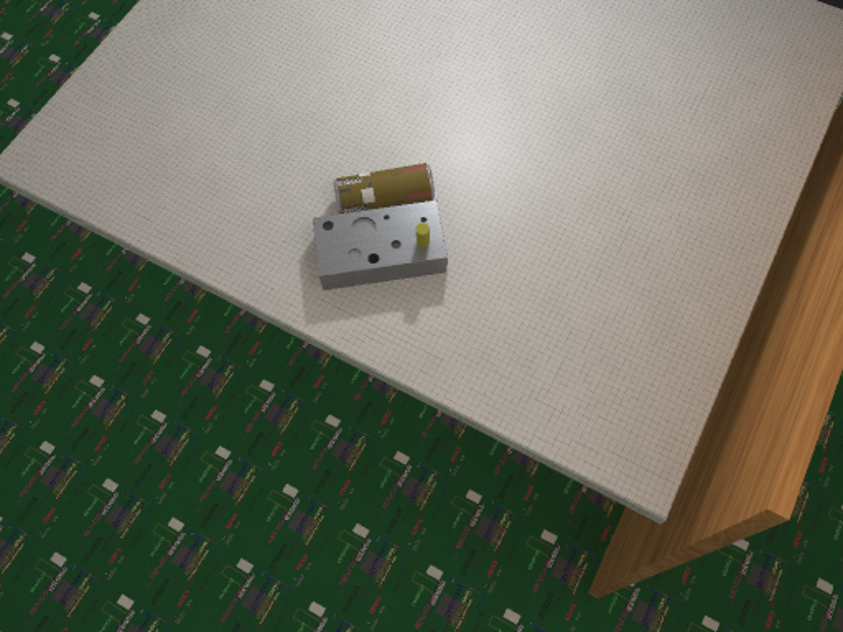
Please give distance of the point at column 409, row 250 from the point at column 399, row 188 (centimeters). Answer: 9.4
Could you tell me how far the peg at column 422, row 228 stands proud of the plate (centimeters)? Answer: 3.3
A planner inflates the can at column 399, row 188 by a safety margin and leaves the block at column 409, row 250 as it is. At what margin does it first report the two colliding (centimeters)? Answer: 0.9
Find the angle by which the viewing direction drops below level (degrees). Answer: 66
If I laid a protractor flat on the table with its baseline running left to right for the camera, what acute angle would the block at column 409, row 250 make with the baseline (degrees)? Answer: 9
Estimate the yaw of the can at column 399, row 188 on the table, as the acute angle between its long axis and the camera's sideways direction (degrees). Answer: 11
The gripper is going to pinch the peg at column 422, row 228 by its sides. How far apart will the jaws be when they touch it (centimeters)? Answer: 1.8
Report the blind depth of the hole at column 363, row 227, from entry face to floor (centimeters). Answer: 0.4
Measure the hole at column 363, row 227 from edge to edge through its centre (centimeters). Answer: 3.3
